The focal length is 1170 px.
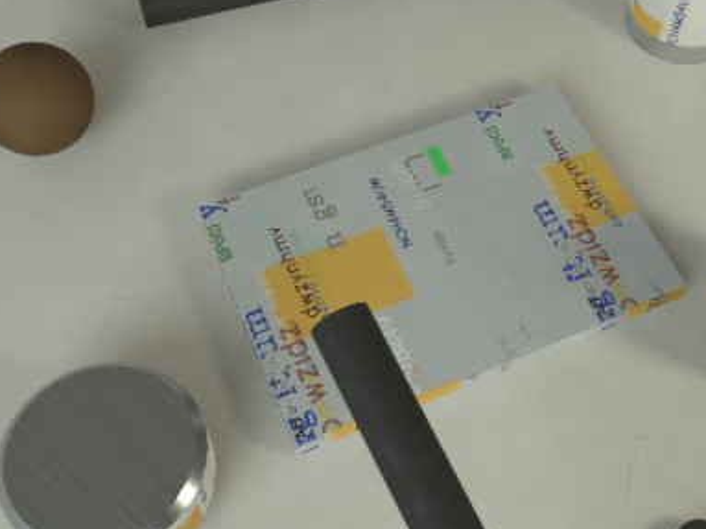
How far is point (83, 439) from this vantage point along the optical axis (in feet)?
1.615

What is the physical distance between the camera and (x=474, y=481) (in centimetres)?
51.3

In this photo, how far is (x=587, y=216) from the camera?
1.868 feet

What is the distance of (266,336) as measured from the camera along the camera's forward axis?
1.778 ft

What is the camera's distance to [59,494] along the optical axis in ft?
1.577

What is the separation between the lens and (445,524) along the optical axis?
0.369 m

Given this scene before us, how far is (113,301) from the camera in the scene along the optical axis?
566 mm

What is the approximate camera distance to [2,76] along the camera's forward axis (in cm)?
56.8
